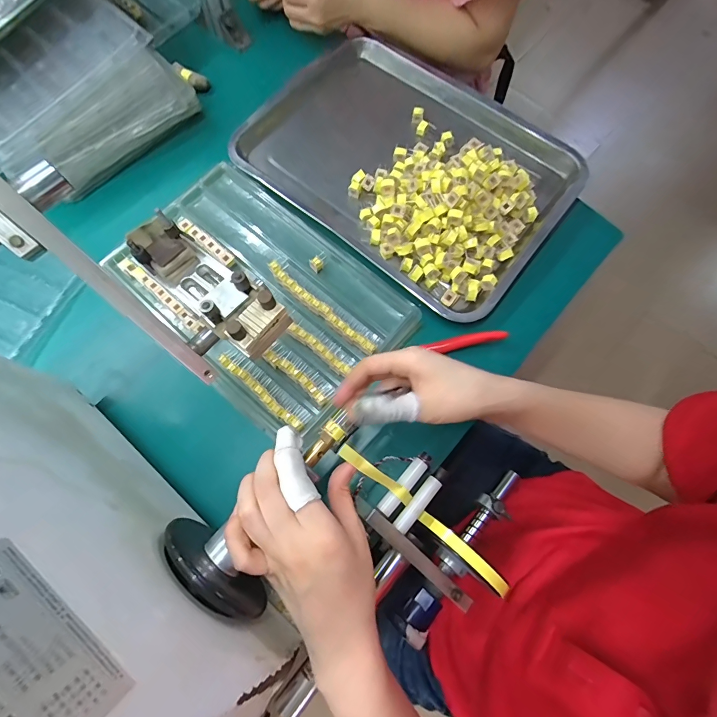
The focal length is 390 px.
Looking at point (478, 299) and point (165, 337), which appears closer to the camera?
point (165, 337)

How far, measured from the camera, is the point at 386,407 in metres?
0.282

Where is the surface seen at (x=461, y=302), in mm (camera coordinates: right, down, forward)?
(121, -66, 454)

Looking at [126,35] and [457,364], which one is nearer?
[457,364]

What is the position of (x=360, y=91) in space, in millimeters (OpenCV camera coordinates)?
(3, -363, 527)

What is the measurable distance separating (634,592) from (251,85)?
681 millimetres

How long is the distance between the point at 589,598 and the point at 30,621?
0.318 metres

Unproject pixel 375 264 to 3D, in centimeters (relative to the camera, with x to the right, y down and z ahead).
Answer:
(2.0, -10.7, 44.2)

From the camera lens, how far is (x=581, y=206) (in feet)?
1.635

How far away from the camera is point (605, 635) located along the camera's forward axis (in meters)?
0.240

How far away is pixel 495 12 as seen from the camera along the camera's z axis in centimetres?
49.5

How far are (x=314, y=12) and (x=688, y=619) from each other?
677mm

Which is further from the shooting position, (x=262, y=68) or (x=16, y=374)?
(x=262, y=68)

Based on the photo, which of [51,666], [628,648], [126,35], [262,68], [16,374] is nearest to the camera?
[51,666]

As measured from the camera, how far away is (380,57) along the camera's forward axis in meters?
0.526

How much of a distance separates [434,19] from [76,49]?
1.511 ft

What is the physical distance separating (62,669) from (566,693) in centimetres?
27.5

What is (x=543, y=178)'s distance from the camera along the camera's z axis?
1.657 feet

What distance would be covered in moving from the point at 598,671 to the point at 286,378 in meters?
0.331

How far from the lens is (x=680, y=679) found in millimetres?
198

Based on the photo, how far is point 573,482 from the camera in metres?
0.479

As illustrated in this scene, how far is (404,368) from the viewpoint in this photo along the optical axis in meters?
0.308

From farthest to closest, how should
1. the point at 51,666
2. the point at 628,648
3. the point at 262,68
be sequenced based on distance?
the point at 262,68, the point at 628,648, the point at 51,666
